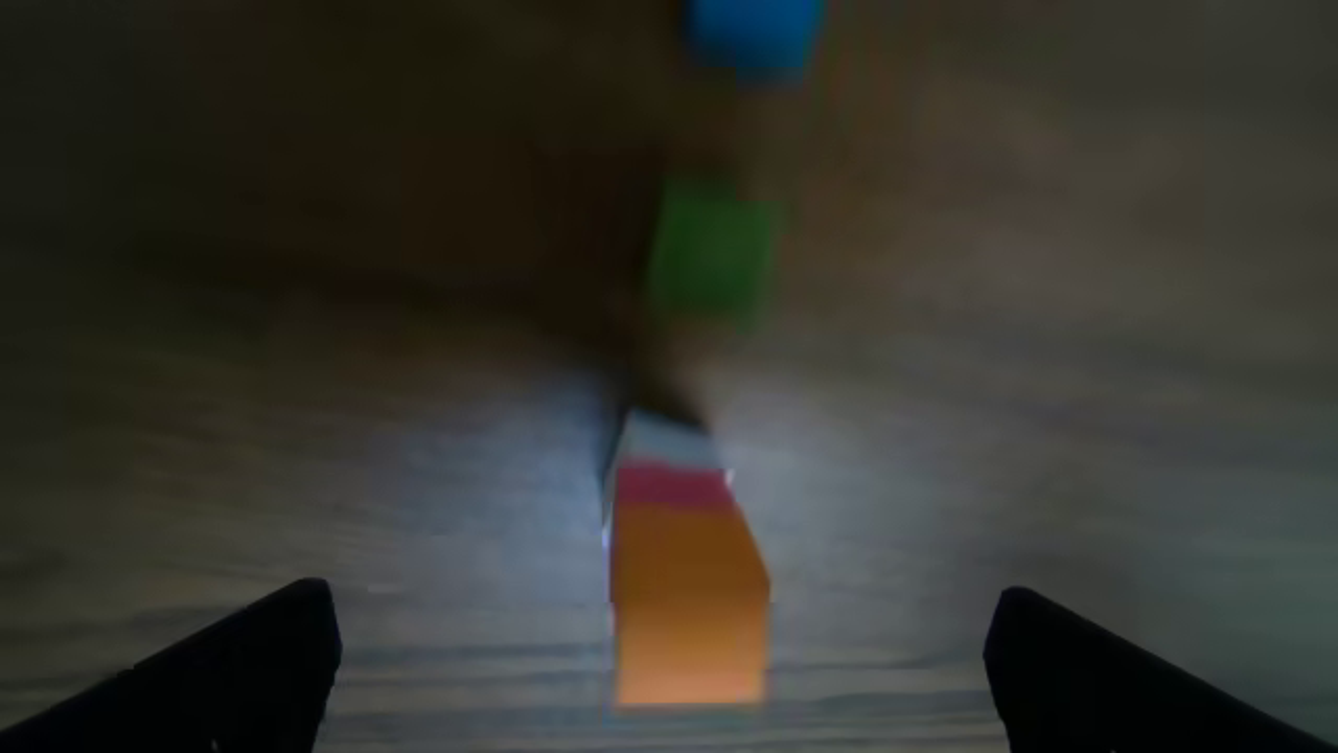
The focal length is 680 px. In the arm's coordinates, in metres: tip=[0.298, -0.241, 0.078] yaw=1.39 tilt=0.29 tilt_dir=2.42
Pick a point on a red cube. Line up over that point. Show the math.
Red cube: at (674, 486)
Going straight down, the gripper lands at: (647, 576)
Gap right in the picture ≈ 0.009 m
Gap up in the picture ≈ 0.002 m
Picture right, in the arm's axes = (cos(yaw), sin(yaw)) = (cos(1.39), sin(1.39)) = (0.180, 0.984)
Picture up, in the arm's axes = (-sin(yaw), cos(yaw)) = (-0.984, 0.180)
Move = gap right · picture right + gap up · picture up = 0.009 · (0.180, 0.984) + 0.002 · (-0.984, 0.180) = (0.000, 0.009) m
Goal = tip + move = (0.298, -0.241) + (0.000, 0.009) = (0.298, -0.232) m
Distance to move = √(0.000² + 0.009²) = 0.009 m
Lined up before the move (within 0.02 m)? 0.009 < 0.02, so yes
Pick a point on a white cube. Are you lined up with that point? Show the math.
White cube: at (665, 438)
Going straight down, the gripper lands at: (647, 576)
Gap right in the picture ≈ 0.009 m
Gap up in the picture ≈ 0.004 m
Picture right, in the arm's axes = (cos(yaw), sin(yaw)) = (cos(1.39), sin(1.39)) = (0.180, 0.984)
Picture up, in the arm's axes = (-sin(yaw), cos(yaw)) = (-0.984, 0.180)
Move = gap right · picture right + gap up · picture up = 0.009 · (0.180, 0.984) + 0.004 · (-0.984, 0.180) = (-0.002, 0.010) m
Goal = tip + move = (0.298, -0.241) + (-0.002, 0.010) = (0.296, -0.231) m
Distance to move = √((-0.002)² + 0.010²) = 0.010 m
Lined up (within 0.02 m)? 0.010 < 0.02, so yes
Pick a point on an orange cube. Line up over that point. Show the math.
Orange cube: at (690, 607)
Going straight down, the gripper lands at: (647, 576)
Gap right in the picture ≈ 0.007 m
Gap up in the picture ≈ -0.003 m
Picture right, in the arm's axes = (cos(yaw), sin(yaw)) = (cos(1.39), sin(1.39)) = (0.180, 0.984)
Picture up, in the arm's axes = (-sin(yaw), cos(yaw)) = (-0.984, 0.180)
Move = gap right · picture right + gap up · picture up = 0.007 · (0.180, 0.984) + (-0.003) · (-0.984, 0.180) = (0.004, 0.006) m
Goal = tip + move = (0.298, -0.241) + (0.004, 0.006) = (0.302, -0.235) m
Distance to move = √(0.004² + 0.006²) = 0.007 m
Lined up before the move (within 0.02 m)? 0.007 < 0.02, so yes
